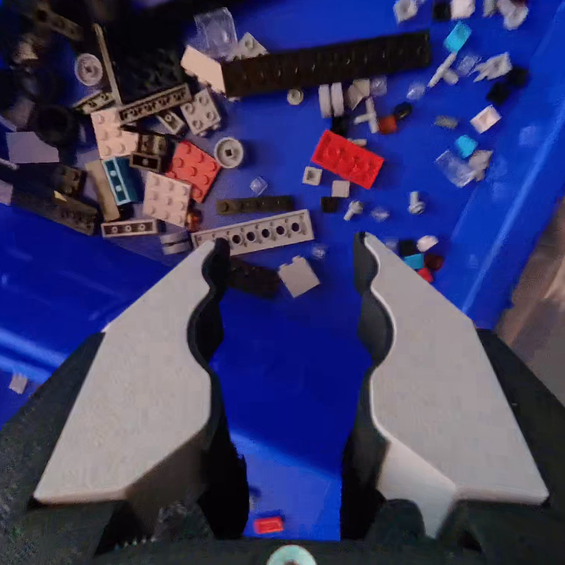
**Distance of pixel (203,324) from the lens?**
It's about 100mm away.

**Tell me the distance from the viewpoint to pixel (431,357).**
Roughly 85mm.

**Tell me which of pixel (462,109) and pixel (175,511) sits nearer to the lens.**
Pixel (175,511) is closer to the camera.

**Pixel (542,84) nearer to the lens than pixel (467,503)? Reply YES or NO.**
NO

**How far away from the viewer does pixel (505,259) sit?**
167mm.

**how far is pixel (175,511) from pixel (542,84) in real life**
approx 208mm

